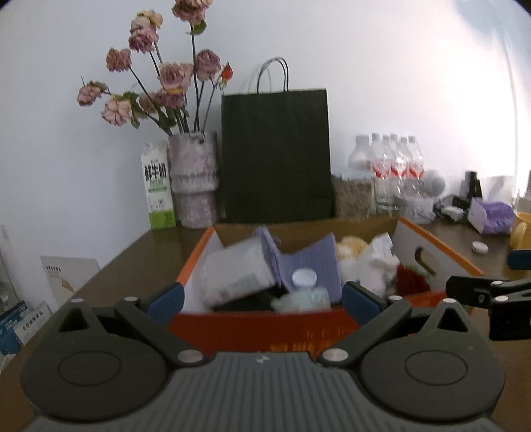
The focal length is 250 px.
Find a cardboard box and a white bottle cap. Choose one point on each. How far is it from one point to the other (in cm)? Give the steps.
Cardboard box: at (211, 332), depth ≈ 19.1 cm
White bottle cap: at (305, 278), depth ≈ 29.3 cm
Offset across the image ≈ 9.7 cm
Depth offset = 29.3 - 19.1 = 10.2 cm
Straight-line distance = sqrt(offset across the image^2 + depth offset^2) = sqrt(9.7^2 + 10.2^2) = 14.1 cm
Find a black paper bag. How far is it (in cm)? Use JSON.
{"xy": [275, 150], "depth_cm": 55.7}
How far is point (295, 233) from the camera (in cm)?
40.5
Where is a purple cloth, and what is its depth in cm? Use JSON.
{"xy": [319, 257], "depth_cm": 31.5}
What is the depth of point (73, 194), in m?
0.727
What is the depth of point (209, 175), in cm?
58.8
